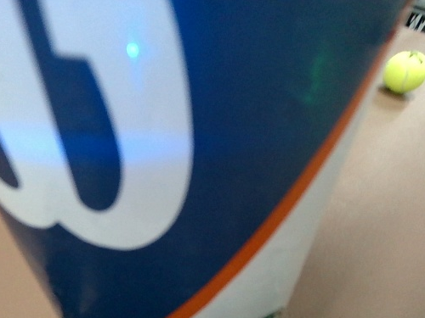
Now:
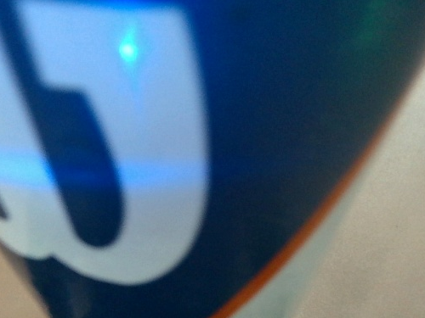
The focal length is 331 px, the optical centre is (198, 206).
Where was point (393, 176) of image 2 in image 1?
[371, 222]
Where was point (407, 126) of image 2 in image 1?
[384, 172]
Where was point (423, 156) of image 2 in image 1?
[398, 202]
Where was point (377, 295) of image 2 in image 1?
out of view
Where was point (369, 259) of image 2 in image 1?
[348, 304]
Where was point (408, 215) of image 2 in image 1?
[383, 261]
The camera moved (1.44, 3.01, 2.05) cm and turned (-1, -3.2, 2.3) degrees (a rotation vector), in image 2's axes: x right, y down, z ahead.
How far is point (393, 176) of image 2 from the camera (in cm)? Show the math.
Match in image 1: (371, 222)
Lens distortion: small
With the camera's turn undone = (371, 222) rotated by (1, 3.2, -2.3) degrees = (396, 209)
Disparity in y = 209 - 176 = 33 px
Pixels from centre = 209 - 206 = 3 px
Depth = (focal length × move down - pixels from centre × move ahead) / disparity = (331 × 3.01 - 3 × 2.05) / 33 = (996.31 - 6.15) / 33 = 990.16 / 33 = 30.0 cm
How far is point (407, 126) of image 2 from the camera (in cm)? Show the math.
Match in image 1: (384, 172)
Lens distortion: small
With the camera's turn undone = (384, 172) rotated by (1, 3.2, -2.3) degrees = (408, 157)
Disparity in y = 157 - 126 = 31 px
Pixels from centre = 157 - 206 = -49 px
Depth = (focal length × move down - pixels from centre × move ahead) / disparity = (331 × 3.01 - (-49) × 2.05) / 31 = (996.31 - (-100.45)) / 31 = 1096.76 / 31 = 35.4 cm
